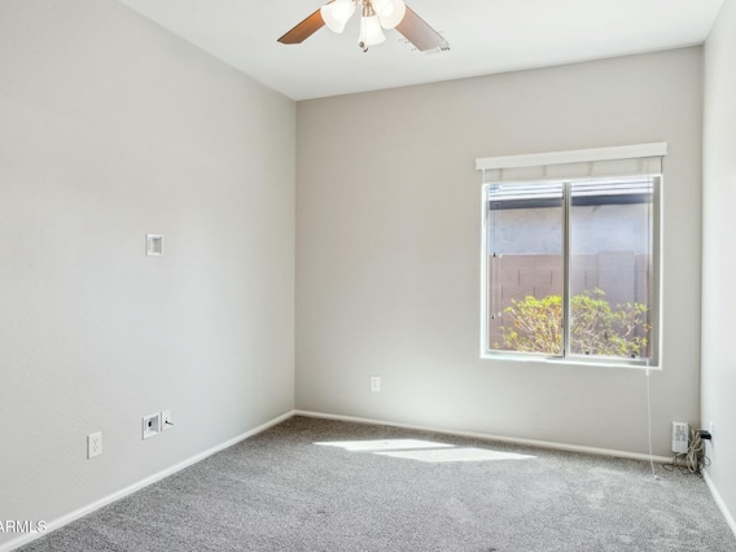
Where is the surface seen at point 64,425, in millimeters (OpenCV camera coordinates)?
(-1462, 720, 2338)

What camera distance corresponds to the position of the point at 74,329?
7.83ft

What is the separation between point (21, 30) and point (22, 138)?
471 millimetres

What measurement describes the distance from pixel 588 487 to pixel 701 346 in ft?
3.79

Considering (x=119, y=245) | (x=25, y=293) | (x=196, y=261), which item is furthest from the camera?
(x=196, y=261)

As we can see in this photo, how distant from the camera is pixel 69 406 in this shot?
7.75 feet

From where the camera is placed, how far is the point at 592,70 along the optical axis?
3.30 meters

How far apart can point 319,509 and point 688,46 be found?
11.6ft

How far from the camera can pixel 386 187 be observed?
3.88m

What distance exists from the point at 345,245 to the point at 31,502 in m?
2.59

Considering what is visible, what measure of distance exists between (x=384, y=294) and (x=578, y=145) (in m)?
1.77

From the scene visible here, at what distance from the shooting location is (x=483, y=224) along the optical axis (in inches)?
143

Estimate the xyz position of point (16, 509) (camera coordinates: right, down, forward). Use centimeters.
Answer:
(-155, 103, 214)

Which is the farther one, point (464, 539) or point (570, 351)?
point (570, 351)

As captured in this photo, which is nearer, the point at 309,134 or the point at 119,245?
the point at 119,245

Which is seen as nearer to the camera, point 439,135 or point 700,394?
point 700,394

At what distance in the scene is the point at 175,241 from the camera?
9.86 feet

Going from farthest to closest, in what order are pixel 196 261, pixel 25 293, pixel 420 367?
1. pixel 420 367
2. pixel 196 261
3. pixel 25 293

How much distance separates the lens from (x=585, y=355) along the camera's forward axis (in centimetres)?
344

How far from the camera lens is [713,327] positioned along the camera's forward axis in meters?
2.74

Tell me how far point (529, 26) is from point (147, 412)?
10.4 feet

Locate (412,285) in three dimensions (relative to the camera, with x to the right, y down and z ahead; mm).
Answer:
(351, 76, 3809)

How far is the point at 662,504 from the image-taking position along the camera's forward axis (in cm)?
257
